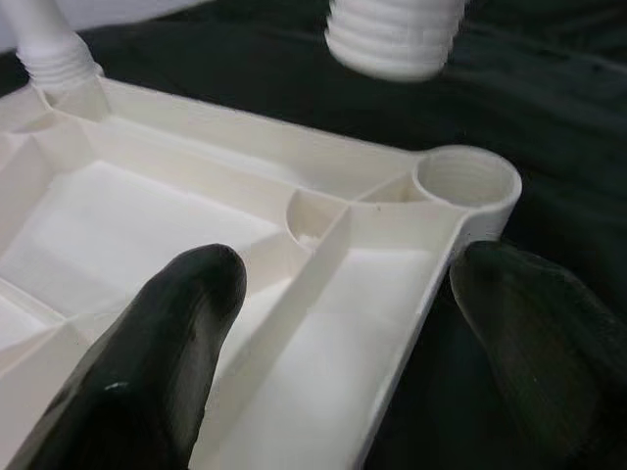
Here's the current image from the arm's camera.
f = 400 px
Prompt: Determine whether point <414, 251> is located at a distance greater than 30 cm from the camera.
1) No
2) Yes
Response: 1

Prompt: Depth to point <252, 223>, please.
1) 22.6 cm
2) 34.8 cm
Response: 1

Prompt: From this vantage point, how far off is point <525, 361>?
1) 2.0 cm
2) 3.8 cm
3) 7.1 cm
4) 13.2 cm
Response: 3

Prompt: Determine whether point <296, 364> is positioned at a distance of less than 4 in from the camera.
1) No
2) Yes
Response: 1

